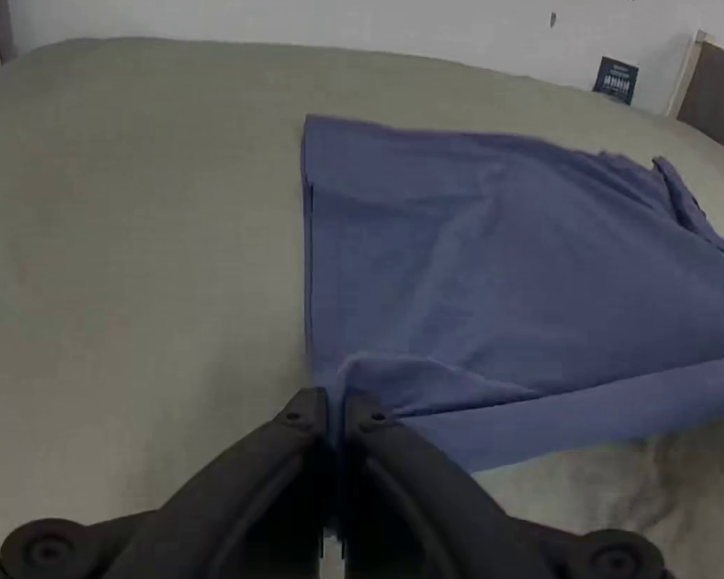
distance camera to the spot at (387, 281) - 28.6 cm
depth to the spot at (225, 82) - 56.1 cm
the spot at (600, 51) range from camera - 93.9 cm
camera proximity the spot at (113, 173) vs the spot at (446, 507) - the spot at (446, 507)
